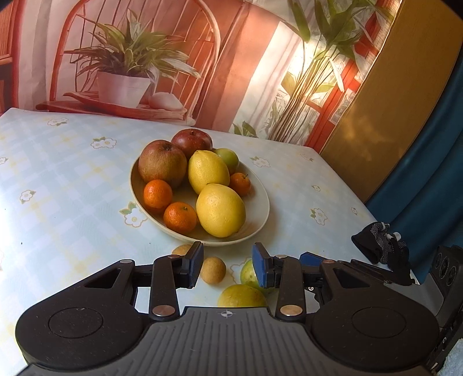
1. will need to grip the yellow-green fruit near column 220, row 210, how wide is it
5.9 cm
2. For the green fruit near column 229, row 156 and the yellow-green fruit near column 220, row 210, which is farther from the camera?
the green fruit
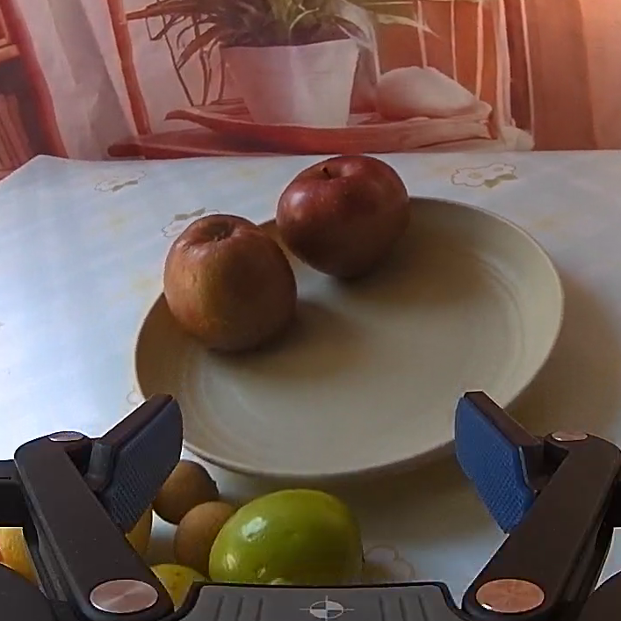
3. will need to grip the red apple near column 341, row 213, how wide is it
6.0 cm
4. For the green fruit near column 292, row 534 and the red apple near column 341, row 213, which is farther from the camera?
the red apple
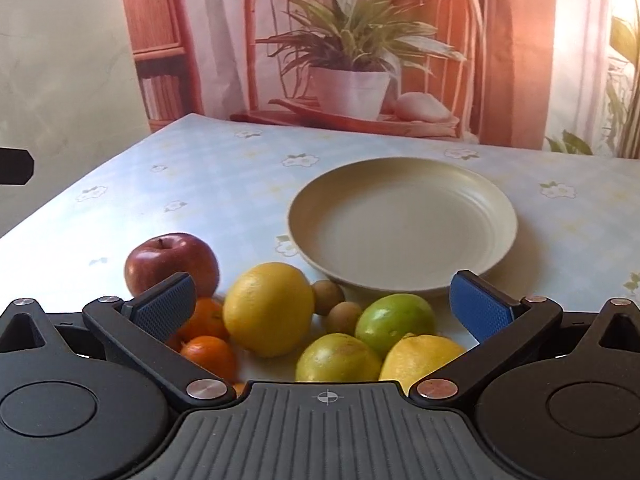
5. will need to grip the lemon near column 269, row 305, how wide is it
5.3 cm
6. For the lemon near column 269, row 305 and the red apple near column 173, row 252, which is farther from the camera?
the red apple
